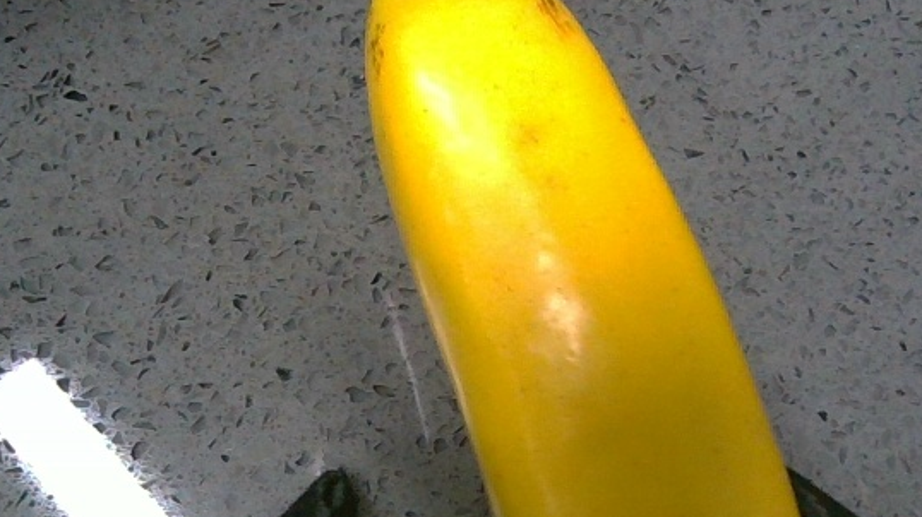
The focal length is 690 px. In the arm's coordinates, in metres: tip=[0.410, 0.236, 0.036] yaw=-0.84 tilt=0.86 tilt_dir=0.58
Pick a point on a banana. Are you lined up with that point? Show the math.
Banana: pixel (556, 255)
Spot straight below the gripper: (523, 484)
Offset right in the image ≈ -0.005 m (as if seen from straight overhead; perspective puts the point's pixel right of the landing spot)
Offset up in the image ≈ 0.022 m
Image right, in the arm's axes = (cos(yaw), sin(yaw)) = (cos(-0.84), sin(-0.84)) = (0.667, -0.745)
Image up, in the arm's axes = (-sin(yaw), cos(yaw)) = (0.745, 0.667)
Move = offset right * image right + offset up * image up = -0.005 * (0.667, -0.745) + 0.022 * (0.745, 0.667) = (0.013, 0.018) m
Target = tip + move = (0.410, 0.236) + (0.013, 0.018) = (0.423, 0.254) m
Length of the move = sqrt(0.013^2 + 0.018^2) = 0.022 m
Lined up (within 0.02 m)? 0.022 >= 0.02, so no
